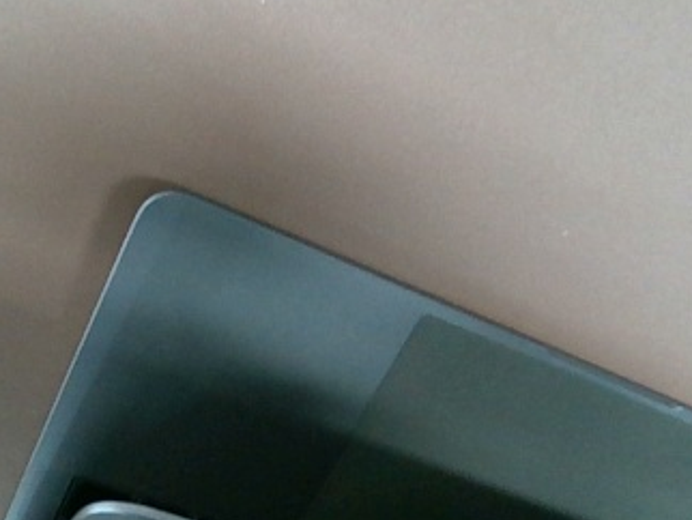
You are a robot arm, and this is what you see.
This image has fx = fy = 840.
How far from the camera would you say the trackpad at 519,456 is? 10.5 in
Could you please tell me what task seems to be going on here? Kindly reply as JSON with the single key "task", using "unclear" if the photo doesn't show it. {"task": "unclear"}
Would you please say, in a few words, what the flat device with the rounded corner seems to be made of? Apparently smooth metal
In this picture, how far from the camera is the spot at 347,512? 10.2 in
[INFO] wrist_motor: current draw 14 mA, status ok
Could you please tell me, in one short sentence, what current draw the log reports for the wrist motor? The log reports a current draw of 14 mA.
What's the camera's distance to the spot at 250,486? 9.8 in
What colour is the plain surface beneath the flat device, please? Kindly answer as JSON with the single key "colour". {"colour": "brown"}
